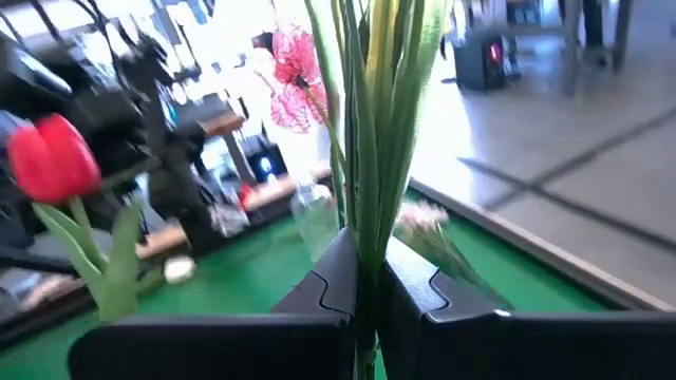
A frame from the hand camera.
Operator: Which of the two, the spot at (644, 127) or the spot at (618, 193), is further from the camera?
Robot: The spot at (644, 127).
Operator: what is distance of the spot at (210, 289) to the camera
Robot: 0.53 metres.
Operator: What's the distance from my viewpoint to the spot at (195, 334)?
Robot: 0.03 metres.
